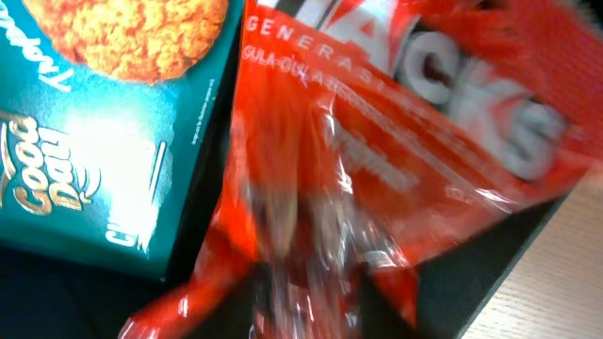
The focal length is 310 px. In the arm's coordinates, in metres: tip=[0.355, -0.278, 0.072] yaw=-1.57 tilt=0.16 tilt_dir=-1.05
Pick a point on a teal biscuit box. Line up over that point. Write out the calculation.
Teal biscuit box: at (101, 133)
Going straight down, the gripper lands at: (300, 277)
Offset right in the image ~ -0.065 m
Offset up in the image ~ 0.039 m
Image right, in the arm's axes = (cos(yaw), sin(yaw)) = (cos(-1.57), sin(-1.57)) = (0.001, -1.000)
Image up, in the arm's axes = (-sin(yaw), cos(yaw)) = (1.000, 0.001)
Move = offset right * image right + offset up * image up = -0.065 * (0.001, -1.000) + 0.039 * (1.000, 0.001) = (0.039, 0.065) m
Goal = tip + move = (0.355, -0.278) + (0.039, 0.065) = (0.394, -0.213) m
Length of the move = sqrt(0.039**2 + 0.065**2) = 0.076 m
Already lined up (within 0.02 m)? 0.076 >= 0.02, so no
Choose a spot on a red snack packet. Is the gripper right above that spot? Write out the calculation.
Red snack packet: at (417, 121)
Going straight down, the gripper lands at: (300, 277)
Offset right in the image ~ 0.030 m
Offset up in the image ~ 0.049 m
Image right, in the arm's axes = (cos(yaw), sin(yaw)) = (cos(-1.57), sin(-1.57)) = (0.001, -1.000)
Image up, in the arm's axes = (-sin(yaw), cos(yaw)) = (1.000, 0.001)
Move = offset right * image right + offset up * image up = 0.030 * (0.001, -1.000) + 0.049 * (1.000, 0.001) = (0.049, -0.030) m
Goal = tip + move = (0.355, -0.278) + (0.049, -0.030) = (0.404, -0.308) m
Length of the move = sqrt(0.049**2 + (-0.030)**2) = 0.057 m
Lined up (within 0.02 m)? 0.057 >= 0.02, so no
